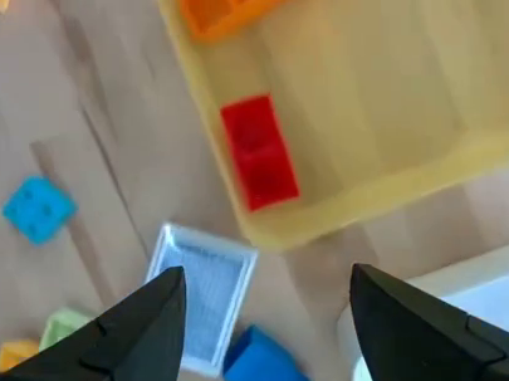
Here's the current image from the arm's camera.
The longest visible dimension of the red plastic block is 6 cm.
